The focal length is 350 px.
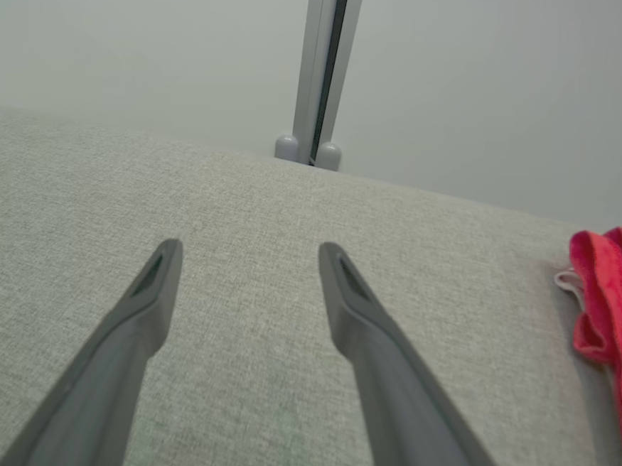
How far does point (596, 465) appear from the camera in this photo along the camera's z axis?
150 mm

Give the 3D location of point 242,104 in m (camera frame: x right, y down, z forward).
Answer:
(-0.112, -0.209, 0.548)

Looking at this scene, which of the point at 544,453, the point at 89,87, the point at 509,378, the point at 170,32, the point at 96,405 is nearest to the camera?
the point at 96,405

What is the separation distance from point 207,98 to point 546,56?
458mm

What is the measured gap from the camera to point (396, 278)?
206 millimetres

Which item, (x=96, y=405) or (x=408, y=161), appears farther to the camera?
(x=408, y=161)

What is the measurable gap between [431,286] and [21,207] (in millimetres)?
258

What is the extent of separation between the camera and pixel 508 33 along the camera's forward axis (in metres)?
0.43

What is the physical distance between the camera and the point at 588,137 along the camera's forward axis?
49.0 centimetres

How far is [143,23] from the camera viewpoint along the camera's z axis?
489 millimetres

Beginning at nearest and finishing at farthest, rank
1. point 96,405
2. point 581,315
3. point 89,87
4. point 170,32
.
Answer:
point 96,405, point 581,315, point 170,32, point 89,87

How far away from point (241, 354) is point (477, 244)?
174mm

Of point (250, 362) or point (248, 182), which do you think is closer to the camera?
point (250, 362)

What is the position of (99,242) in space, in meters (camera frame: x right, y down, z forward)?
(-0.123, 0.005, 0.185)

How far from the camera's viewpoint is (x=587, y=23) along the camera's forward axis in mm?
413

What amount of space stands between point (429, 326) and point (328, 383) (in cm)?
6.4

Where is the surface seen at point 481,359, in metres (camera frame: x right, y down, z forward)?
(0.080, 0.060, 0.177)

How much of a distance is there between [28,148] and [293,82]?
37.0cm

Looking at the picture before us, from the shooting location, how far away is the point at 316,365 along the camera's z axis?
15.7 centimetres

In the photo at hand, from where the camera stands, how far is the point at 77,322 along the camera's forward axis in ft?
0.48

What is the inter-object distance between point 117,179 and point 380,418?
0.788 ft

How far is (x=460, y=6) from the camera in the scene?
0.42 m

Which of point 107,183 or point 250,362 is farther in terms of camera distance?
point 107,183
